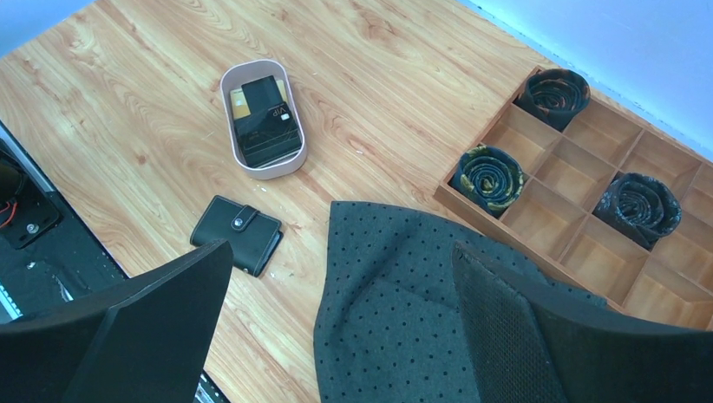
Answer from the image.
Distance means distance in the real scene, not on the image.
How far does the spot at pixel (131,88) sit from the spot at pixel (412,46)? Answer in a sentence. They're about 0.477 m apart.
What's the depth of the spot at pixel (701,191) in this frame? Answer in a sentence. That's 0.532 m.
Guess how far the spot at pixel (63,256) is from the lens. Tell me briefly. About 0.504 m.
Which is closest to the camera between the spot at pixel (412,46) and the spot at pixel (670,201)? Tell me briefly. The spot at pixel (670,201).
